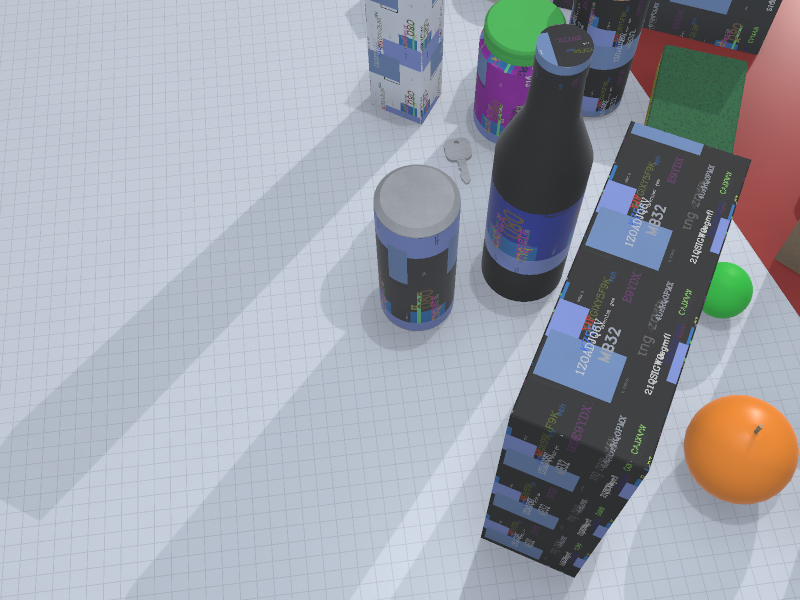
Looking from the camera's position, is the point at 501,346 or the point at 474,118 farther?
the point at 474,118

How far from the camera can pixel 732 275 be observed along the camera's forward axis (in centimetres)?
64.7

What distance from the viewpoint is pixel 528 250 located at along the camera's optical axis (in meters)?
0.62

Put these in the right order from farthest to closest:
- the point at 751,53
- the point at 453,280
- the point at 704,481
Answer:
the point at 751,53, the point at 453,280, the point at 704,481

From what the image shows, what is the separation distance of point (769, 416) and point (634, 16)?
0.29 meters

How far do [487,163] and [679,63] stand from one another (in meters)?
0.17

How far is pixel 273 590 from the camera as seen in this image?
0.59m

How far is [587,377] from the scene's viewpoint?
0.42 metres

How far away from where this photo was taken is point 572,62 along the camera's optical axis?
49.0cm

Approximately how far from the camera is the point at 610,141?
0.75m

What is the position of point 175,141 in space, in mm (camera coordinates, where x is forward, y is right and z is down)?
(758, -180, -127)

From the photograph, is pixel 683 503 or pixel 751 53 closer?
pixel 683 503

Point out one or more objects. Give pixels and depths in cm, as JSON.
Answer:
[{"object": "jar", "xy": [508, 60], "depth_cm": 66.4}, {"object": "bottle", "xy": [540, 172], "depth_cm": 55.4}]

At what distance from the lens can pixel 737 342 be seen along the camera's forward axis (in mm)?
668

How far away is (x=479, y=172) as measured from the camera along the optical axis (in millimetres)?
740

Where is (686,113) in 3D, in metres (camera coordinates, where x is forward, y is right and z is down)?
(0.725, 0.219, -0.143)

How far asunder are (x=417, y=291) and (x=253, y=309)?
0.446 ft

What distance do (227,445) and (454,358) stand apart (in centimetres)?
16.7
